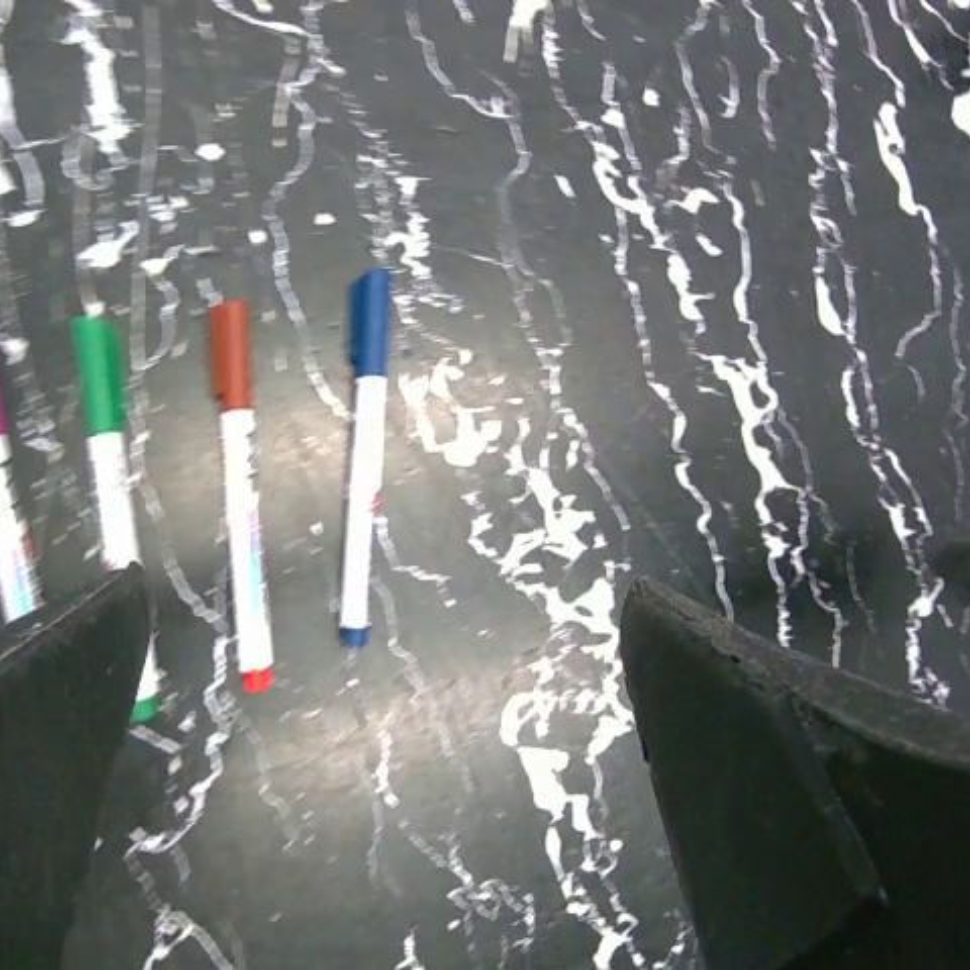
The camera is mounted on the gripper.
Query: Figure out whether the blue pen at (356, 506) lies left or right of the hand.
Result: Left
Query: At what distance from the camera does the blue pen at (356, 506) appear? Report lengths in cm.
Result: 30.0 centimeters
